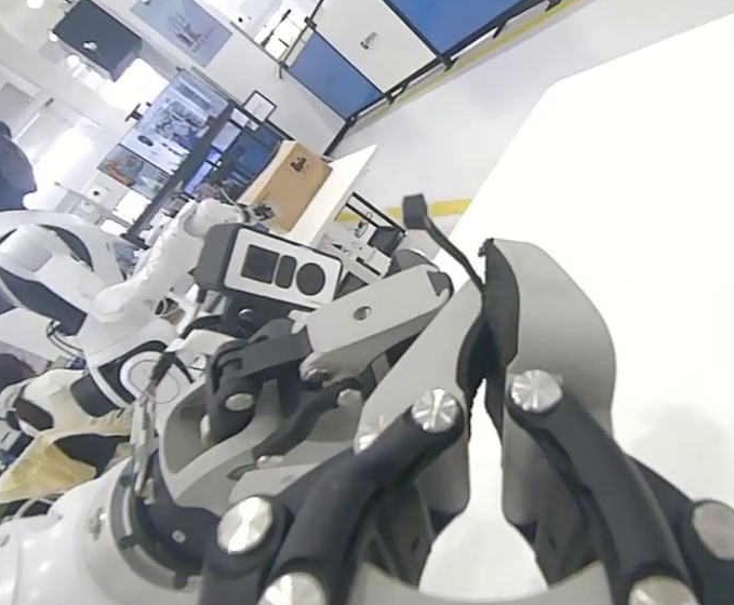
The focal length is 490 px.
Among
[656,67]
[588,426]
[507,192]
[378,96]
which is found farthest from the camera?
[378,96]

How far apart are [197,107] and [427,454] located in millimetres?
4901

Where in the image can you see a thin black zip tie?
(435,232)

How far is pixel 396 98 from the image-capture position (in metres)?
4.746

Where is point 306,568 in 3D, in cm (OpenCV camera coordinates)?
(-0.6, 3.5, 7.1)

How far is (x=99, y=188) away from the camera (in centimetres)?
490.4

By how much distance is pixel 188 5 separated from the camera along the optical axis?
13.920ft

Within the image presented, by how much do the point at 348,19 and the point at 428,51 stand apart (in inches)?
29.44

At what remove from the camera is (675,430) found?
0.794 feet

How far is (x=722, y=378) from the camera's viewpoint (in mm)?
228

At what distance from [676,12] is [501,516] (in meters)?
2.175

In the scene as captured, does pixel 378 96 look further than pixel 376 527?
Yes

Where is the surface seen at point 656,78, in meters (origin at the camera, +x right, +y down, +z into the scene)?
(0.301, -0.239, 0.431)

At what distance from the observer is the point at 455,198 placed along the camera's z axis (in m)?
2.490

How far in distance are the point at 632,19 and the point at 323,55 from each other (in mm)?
3434

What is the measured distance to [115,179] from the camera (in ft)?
15.885

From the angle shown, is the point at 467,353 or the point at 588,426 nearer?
the point at 588,426

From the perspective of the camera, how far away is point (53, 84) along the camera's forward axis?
4819 mm
